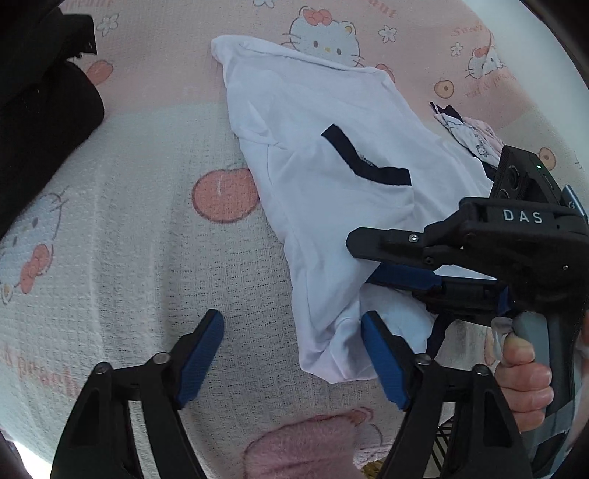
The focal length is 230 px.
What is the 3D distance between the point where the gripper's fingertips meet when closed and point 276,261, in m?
0.031

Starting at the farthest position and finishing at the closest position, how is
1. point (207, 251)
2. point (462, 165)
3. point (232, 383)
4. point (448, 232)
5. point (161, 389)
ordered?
1. point (462, 165)
2. point (207, 251)
3. point (232, 383)
4. point (448, 232)
5. point (161, 389)

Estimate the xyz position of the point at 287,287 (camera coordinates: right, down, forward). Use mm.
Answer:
(-3, 24, 138)

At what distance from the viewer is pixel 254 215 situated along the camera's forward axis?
0.156 m

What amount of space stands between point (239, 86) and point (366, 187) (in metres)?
0.201

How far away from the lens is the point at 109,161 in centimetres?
15.1

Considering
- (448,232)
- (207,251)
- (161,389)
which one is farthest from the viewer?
(207,251)

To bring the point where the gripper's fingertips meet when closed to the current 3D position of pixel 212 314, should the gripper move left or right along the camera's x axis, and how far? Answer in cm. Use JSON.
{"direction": "left", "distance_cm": 4.0}

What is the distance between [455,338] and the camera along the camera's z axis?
0.481 feet

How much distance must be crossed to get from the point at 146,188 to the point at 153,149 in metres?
0.050

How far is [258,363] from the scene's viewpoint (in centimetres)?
11.2

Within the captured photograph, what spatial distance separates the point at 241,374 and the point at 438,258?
0.117 metres

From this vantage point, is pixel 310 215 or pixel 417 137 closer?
pixel 310 215

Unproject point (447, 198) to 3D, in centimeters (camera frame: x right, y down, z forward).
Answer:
(16.5, -5.3, 19.3)

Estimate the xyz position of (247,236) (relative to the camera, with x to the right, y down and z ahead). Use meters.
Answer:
(-0.029, -0.008, 0.147)

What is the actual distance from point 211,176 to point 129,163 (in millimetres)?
86

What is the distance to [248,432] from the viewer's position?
94 millimetres

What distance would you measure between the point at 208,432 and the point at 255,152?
19.8cm

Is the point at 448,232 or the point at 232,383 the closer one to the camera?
the point at 448,232

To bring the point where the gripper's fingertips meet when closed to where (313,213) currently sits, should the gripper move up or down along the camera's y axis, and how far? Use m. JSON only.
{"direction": "up", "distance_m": 0.058}

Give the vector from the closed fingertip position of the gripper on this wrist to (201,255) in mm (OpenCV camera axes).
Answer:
(-57, -30, 3)

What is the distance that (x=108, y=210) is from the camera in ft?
0.424

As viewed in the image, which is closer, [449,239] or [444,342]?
[449,239]

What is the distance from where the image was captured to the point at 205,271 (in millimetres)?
130

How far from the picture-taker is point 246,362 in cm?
11.0

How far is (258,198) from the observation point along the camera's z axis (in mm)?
163

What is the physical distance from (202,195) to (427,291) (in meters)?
0.174
